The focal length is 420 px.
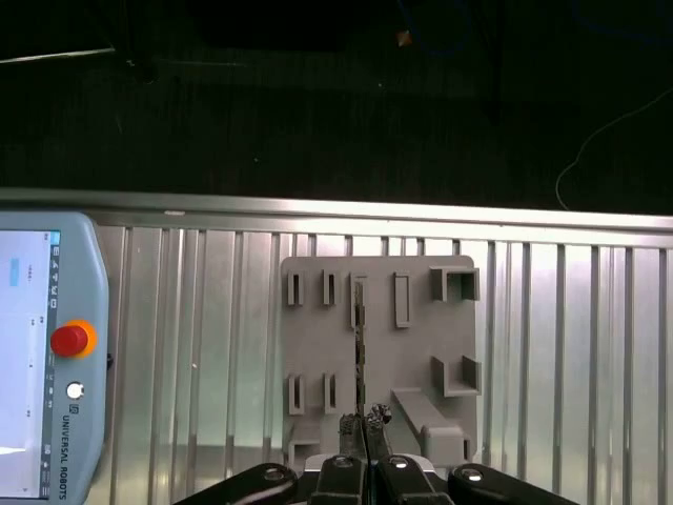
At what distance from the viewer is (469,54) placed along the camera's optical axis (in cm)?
129.0

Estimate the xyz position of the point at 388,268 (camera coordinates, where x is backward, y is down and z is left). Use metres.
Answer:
(-0.449, 0.011, -0.057)

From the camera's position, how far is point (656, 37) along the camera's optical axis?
4.362 ft

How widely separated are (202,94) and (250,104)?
15.1 centimetres

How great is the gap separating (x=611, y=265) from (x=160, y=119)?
4.042 feet

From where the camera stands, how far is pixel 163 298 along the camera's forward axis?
1.463 ft

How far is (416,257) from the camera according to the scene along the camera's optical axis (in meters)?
0.451

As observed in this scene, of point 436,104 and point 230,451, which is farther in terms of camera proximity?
point 436,104

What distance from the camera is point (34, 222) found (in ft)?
1.337

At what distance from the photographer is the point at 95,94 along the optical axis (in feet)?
4.113

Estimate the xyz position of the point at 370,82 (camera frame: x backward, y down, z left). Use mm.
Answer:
(-1280, -541, -110)

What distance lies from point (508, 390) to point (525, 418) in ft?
0.117

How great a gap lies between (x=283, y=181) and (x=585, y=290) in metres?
0.946

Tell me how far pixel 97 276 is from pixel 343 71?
3.571ft

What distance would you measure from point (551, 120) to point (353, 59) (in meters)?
0.647

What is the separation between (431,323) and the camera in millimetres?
447

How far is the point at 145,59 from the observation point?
1236 millimetres

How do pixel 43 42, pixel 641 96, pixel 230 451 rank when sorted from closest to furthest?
pixel 230 451 → pixel 43 42 → pixel 641 96

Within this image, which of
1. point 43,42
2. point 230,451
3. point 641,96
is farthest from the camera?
point 641,96

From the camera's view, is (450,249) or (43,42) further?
(43,42)

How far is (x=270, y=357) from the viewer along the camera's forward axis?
44.6cm

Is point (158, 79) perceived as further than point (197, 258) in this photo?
Yes

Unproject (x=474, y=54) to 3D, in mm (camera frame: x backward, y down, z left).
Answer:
(-1290, -637, -436)
